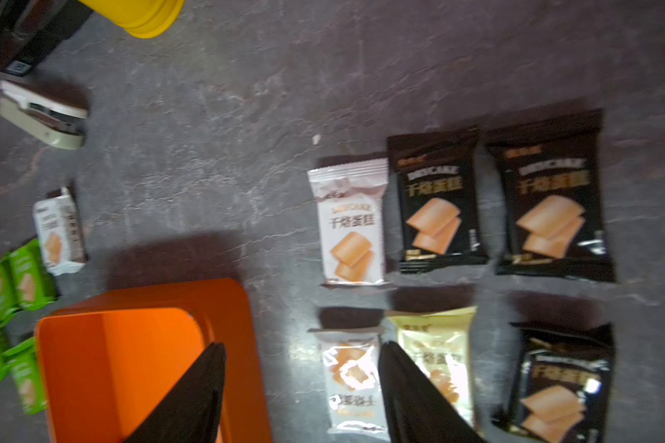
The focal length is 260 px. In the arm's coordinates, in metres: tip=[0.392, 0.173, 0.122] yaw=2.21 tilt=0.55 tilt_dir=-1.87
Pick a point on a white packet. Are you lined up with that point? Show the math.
White packet: at (351, 382)
Spot straight below the gripper: (345, 285)
Offset right in the image ≈ 0.003 m
Offset up in the image ≈ -0.068 m
Image right, in the arm's axes = (cos(yaw), sin(yaw)) = (cos(2.21), sin(2.21)) = (-0.597, 0.803)
Image up, in the arm's axes = (-sin(yaw), cos(yaw)) = (-0.803, -0.597)
Move = offset right * image right + offset up * image up = 0.003 * (-0.597, 0.803) + (-0.068) * (-0.803, -0.597) = (0.053, 0.043) m
New position = tip + move = (0.392, 0.173) + (0.053, 0.043) = (0.445, 0.216) m
Distance to move = sqrt(0.053^2 + 0.043^2) = 0.068 m
Lined up (within 0.02 m)? 0.068 >= 0.02, so no
